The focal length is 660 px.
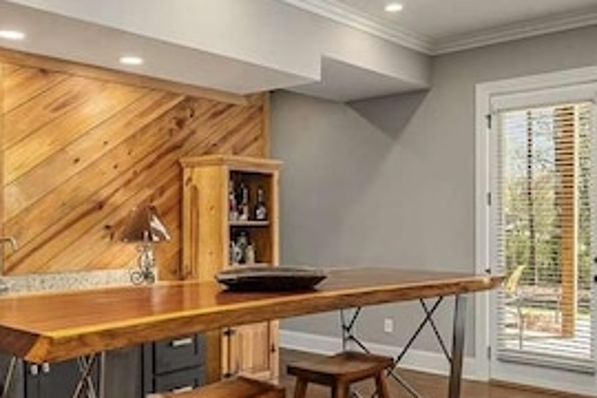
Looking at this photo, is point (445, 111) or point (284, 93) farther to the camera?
point (284, 93)

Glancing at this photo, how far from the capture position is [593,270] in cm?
514

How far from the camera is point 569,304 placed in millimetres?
5241

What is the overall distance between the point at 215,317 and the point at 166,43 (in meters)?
2.40

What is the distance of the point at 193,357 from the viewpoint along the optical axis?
414 cm

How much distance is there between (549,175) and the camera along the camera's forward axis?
5.36 m

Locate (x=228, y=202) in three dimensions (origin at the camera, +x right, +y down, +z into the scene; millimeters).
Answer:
(-547, 28, 5032)

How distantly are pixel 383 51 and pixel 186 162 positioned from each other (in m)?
1.83

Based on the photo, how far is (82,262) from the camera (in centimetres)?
438

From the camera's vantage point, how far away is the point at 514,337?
5.51m

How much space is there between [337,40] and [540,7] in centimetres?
152

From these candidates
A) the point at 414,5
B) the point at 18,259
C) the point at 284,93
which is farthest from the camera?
the point at 284,93

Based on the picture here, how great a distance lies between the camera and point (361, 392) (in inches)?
198

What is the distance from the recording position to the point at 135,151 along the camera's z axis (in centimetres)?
478

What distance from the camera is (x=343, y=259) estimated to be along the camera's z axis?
6541mm

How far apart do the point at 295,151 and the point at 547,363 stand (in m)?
3.14

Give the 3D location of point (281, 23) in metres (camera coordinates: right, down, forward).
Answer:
(-0.12, -1.17, 4.46)

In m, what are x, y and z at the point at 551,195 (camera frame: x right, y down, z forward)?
(1.96, -0.02, 5.34)

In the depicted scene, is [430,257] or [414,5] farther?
[430,257]

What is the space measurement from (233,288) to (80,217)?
2504 millimetres

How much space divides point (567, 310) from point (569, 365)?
0.42 metres

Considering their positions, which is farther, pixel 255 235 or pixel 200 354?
pixel 255 235

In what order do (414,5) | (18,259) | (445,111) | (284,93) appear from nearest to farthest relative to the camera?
(18,259) < (414,5) < (445,111) < (284,93)
